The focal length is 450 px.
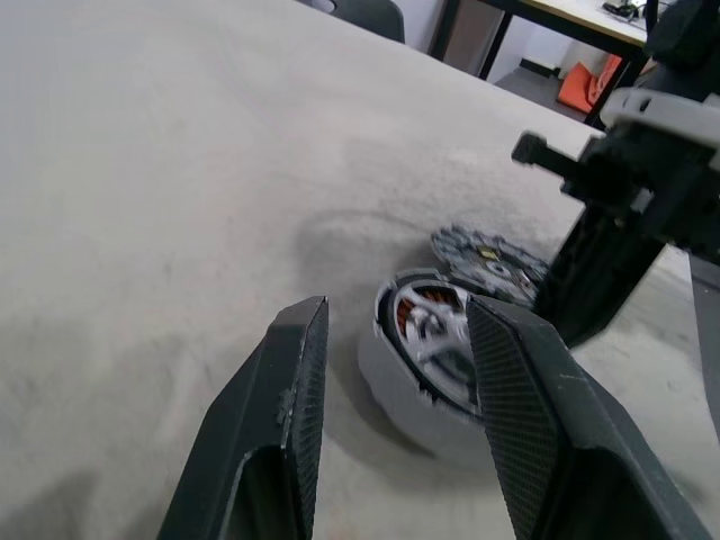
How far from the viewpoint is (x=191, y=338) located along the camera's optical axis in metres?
0.202

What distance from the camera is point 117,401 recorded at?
0.565 ft

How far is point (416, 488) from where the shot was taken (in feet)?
0.574

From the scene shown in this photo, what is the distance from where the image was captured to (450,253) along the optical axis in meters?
0.267

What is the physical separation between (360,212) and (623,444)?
0.865ft

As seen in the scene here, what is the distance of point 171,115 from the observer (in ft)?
1.135

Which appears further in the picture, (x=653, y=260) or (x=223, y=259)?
(x=223, y=259)

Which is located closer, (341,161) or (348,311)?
(348,311)

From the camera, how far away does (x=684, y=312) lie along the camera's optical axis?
0.332 metres

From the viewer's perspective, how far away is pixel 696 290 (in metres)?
0.362

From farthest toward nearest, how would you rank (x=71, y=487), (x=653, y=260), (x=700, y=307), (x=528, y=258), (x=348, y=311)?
1. (x=700, y=307)
2. (x=528, y=258)
3. (x=348, y=311)
4. (x=653, y=260)
5. (x=71, y=487)

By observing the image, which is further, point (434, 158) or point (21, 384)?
point (434, 158)

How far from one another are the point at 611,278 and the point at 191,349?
18.3cm

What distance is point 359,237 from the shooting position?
0.290m

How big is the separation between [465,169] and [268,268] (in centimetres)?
24.1

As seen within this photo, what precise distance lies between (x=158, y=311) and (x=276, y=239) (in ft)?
0.276

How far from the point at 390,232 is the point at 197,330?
0.488 ft

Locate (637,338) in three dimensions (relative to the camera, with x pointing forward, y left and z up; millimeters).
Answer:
(293, -184, -41)

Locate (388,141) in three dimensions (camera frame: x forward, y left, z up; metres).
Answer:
(0.414, -0.026, 0.126)

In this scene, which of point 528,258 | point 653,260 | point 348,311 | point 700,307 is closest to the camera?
point 653,260

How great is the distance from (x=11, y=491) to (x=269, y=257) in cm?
15.1

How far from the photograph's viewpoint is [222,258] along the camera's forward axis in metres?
0.243

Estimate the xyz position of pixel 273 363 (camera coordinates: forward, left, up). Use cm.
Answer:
(7.3, 1.4, -1.5)
